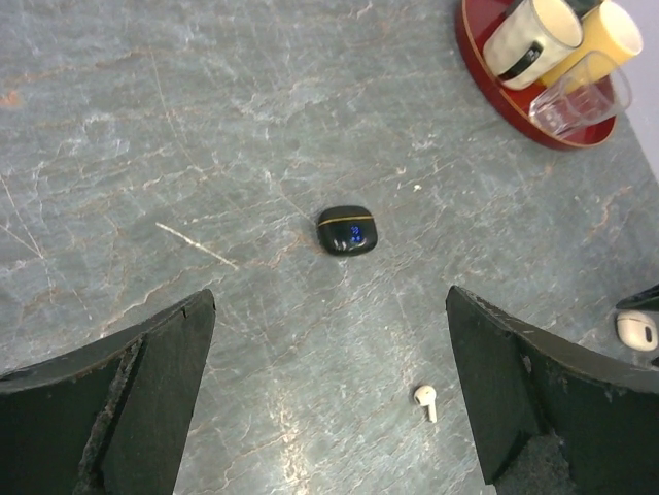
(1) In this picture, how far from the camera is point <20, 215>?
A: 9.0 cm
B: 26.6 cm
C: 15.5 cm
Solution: B
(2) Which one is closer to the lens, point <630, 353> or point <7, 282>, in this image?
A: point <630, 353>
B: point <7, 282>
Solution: B
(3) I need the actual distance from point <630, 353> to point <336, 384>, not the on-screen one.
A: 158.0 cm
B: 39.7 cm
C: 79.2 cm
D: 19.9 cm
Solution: B
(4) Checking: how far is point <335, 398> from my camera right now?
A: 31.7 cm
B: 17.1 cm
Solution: A
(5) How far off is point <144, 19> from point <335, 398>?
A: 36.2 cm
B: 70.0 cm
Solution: A
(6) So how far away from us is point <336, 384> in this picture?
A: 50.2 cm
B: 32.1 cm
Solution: B
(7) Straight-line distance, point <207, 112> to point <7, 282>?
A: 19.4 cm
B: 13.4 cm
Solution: A
